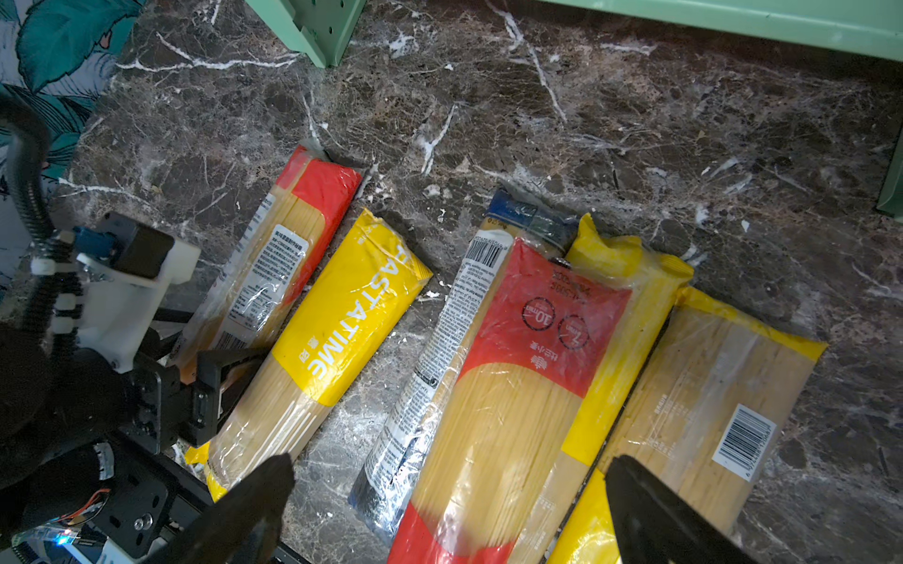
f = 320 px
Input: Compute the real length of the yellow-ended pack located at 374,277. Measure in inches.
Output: 10.3 inches
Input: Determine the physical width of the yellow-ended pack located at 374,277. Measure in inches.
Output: 3.0 inches
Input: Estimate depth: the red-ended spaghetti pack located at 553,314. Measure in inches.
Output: 8.1 inches
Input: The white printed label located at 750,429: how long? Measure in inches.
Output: 1.5 inches
